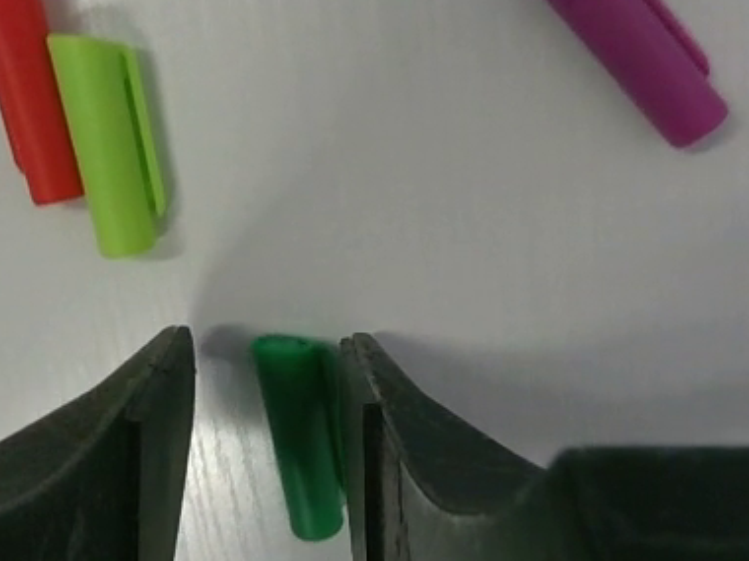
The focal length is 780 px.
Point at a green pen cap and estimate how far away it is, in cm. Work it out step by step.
Position in the image: (292, 365)
Opposite edges: (288, 336), (333, 534)
Apparent size = √((333 - 288)² + (534 - 336)²) = 203 px
True size ≈ 4.1 cm
Depth = focal length · true size / apparent size = 780 · 4.1 / 203 = 15.8 cm
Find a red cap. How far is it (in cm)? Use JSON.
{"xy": [12, 22], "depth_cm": 13.8}
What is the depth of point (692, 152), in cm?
13.6
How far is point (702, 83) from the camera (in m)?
0.126
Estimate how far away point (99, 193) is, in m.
0.144
